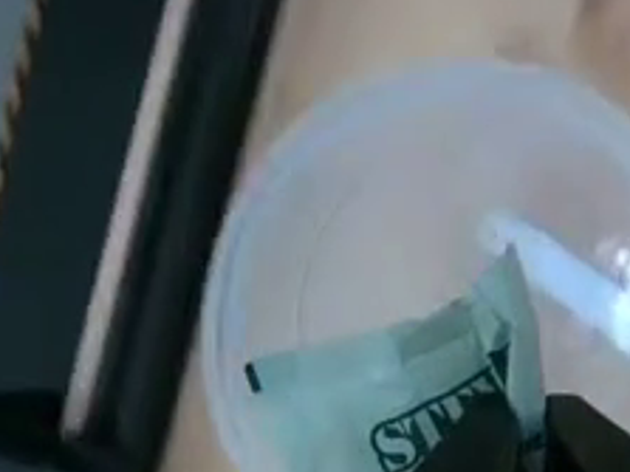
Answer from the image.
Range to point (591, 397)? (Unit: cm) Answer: The camera is 23.3 cm from point (591, 397).
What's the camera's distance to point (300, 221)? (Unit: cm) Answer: It's roughly 28.8 cm from the lens.
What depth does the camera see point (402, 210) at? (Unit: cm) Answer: Point (402, 210) sits about 27.0 cm away.
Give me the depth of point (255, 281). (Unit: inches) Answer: It's 11.6 in away.
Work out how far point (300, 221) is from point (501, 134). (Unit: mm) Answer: That's roughly 70 mm.
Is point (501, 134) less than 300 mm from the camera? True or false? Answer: true
